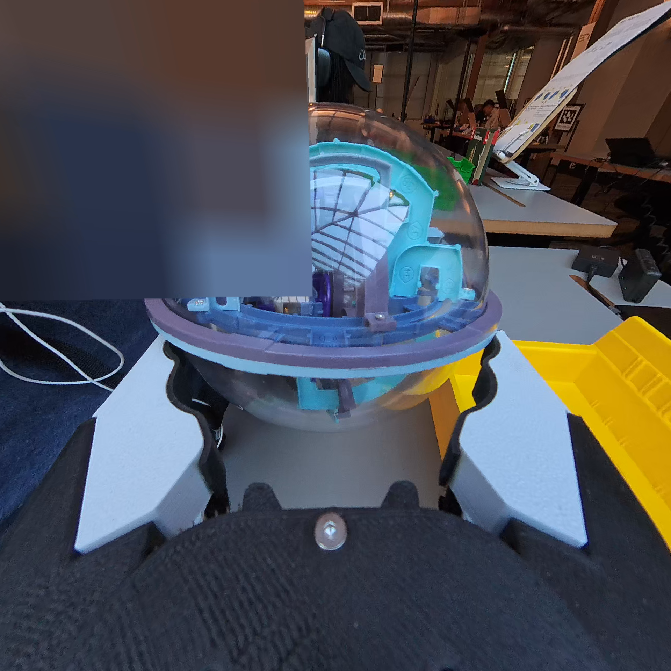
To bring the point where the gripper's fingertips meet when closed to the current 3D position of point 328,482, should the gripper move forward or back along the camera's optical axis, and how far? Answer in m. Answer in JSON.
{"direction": "forward", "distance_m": 0.103}

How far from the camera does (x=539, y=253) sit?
0.685 meters

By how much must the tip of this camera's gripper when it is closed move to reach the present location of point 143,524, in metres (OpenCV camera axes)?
(-0.036, 0.050, -0.098)

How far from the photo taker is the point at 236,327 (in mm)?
91

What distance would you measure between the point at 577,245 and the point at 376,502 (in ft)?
2.911

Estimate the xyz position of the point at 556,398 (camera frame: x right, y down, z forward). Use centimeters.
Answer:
(6.5, 1.9, 8.3)

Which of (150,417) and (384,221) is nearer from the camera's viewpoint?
(150,417)

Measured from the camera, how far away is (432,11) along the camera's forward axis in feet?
16.361

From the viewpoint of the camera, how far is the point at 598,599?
1.79 inches

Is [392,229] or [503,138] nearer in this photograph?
[392,229]

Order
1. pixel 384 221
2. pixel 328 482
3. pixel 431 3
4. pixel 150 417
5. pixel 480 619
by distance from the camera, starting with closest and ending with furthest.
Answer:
pixel 480 619 < pixel 150 417 < pixel 384 221 < pixel 328 482 < pixel 431 3

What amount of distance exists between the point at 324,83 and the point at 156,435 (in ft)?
3.640

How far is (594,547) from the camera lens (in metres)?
0.052

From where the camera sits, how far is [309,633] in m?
0.040

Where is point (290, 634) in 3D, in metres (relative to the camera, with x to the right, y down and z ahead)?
(-0.006, 0.042, 0.039)

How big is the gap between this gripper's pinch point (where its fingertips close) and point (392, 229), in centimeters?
6.2

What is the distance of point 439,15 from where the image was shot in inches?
195.80

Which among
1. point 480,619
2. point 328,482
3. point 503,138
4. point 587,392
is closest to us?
point 480,619

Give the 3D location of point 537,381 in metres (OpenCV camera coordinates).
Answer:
(0.063, 0.015, 0.088)

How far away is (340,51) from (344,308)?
115.0 cm

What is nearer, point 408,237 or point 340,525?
point 340,525

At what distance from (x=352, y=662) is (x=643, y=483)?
366 millimetres

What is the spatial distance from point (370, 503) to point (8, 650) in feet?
0.779

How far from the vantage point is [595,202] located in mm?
2313

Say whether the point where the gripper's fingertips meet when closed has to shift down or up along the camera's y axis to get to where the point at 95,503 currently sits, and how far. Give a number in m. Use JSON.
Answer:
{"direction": "down", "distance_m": 0.048}

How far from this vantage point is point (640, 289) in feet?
1.608

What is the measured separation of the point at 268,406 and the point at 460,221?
0.102 metres
